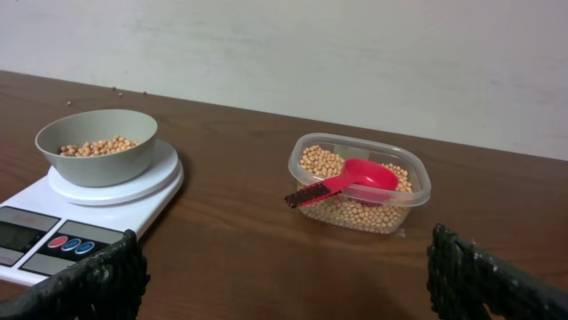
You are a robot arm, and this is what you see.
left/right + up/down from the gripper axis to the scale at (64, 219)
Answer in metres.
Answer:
The gripper should go 0.224 metres left and 0.108 metres down.
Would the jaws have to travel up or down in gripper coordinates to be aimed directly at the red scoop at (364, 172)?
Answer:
Move the gripper down.
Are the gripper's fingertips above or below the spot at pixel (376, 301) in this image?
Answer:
The gripper's fingertips appear above the spot at pixel (376, 301) in the image.
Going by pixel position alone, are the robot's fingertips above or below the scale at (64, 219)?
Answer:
In the photo, the robot's fingertips are below the scale at (64, 219).
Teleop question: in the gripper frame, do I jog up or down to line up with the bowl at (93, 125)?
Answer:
In the gripper frame, pointing straight at the bowl at (93, 125) requires the gripper to move down.
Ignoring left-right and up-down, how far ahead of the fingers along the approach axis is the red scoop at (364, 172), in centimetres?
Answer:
23.0 centimetres or so.
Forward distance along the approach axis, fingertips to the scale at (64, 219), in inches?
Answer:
It's 6.6 inches.
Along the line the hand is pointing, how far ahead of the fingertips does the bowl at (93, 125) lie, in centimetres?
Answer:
Roughly 27.1 centimetres ahead of the tips.
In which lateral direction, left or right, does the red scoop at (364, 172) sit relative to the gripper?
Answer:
Looks like right.
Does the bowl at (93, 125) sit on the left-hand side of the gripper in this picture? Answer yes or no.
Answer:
Yes
